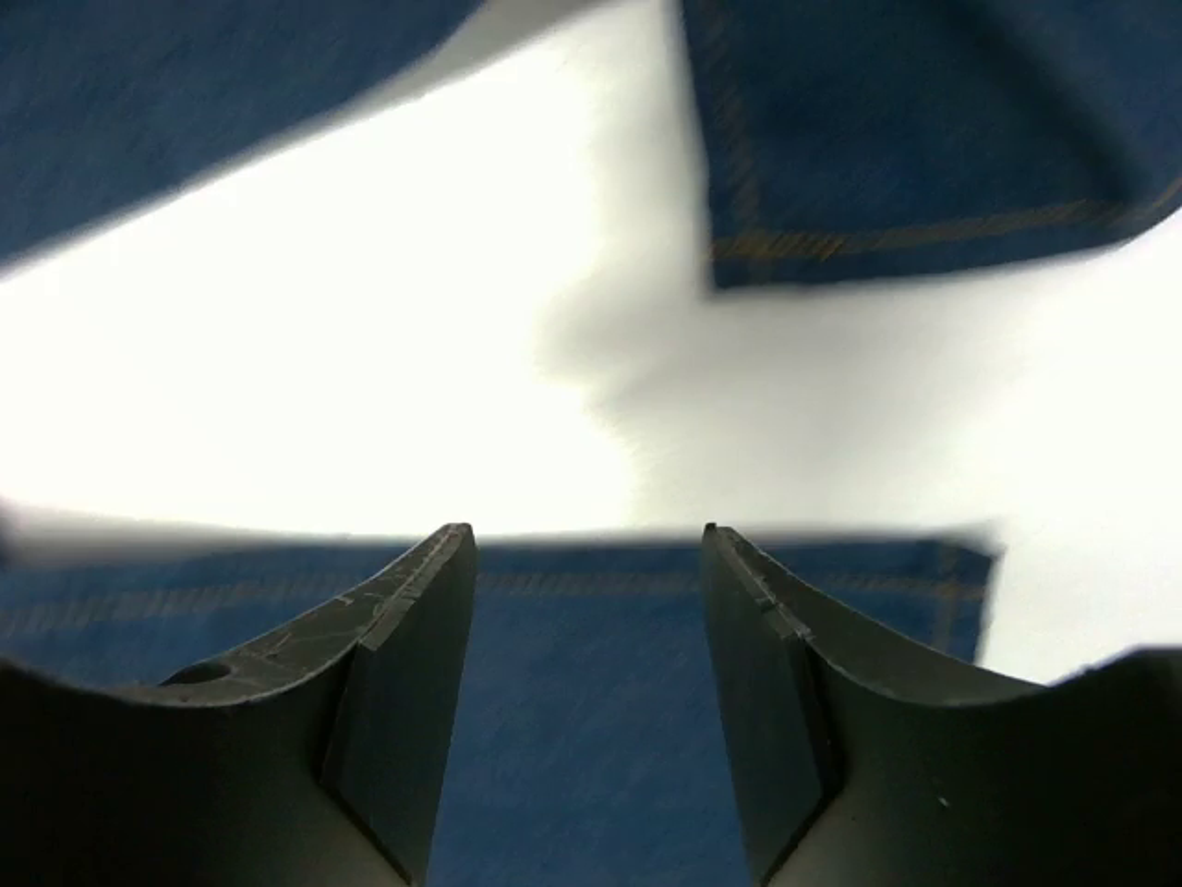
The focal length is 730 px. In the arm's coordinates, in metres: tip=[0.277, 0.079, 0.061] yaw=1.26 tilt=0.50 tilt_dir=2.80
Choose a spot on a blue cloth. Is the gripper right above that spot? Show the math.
Blue cloth: at (588, 777)
Where the gripper would land: (584, 440)
Offset right in the picture ~ 0.000 m
Offset up in the picture ~ -0.120 m
Picture right, in the arm's axes = (cos(yaw), sin(yaw)) = (cos(1.26), sin(1.26)) = (0.306, 0.952)
Picture up, in the arm's axes = (-sin(yaw), cos(yaw)) = (-0.952, 0.306)
Move = offset right * picture right + offset up * picture up = 0.000 * (0.306, 0.952) + (-0.120) * (-0.952, 0.306) = (0.114, -0.037) m
New position = tip + move = (0.277, 0.079) + (0.114, -0.037) = (0.391, 0.042) m
Distance to move = sqrt(0.114**2 + (-0.037)**2) = 0.120 m
Lined up (within 0.02 m)? 0.120 >= 0.02, so no
